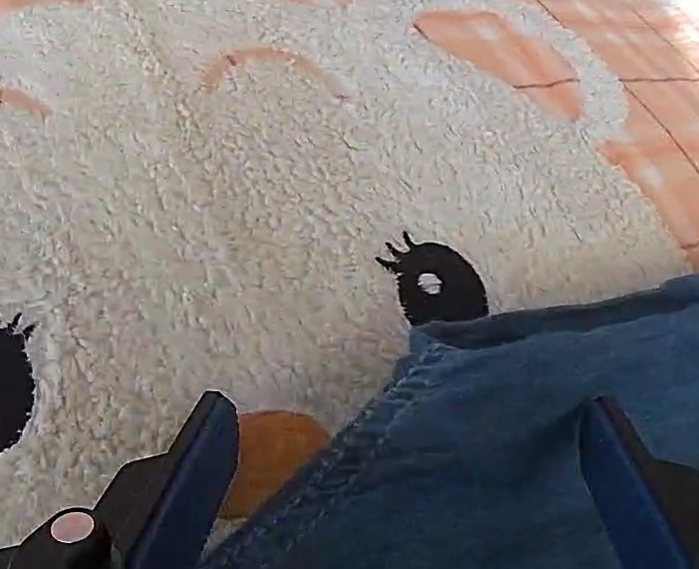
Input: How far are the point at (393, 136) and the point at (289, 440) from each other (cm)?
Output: 9.8 cm.
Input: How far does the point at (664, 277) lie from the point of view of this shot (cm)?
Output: 18.1 cm.
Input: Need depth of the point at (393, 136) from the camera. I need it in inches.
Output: 7.3 in.
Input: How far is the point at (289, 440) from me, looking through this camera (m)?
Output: 0.134 m.
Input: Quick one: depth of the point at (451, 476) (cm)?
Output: 11.3 cm.
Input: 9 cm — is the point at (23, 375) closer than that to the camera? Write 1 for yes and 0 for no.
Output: 0
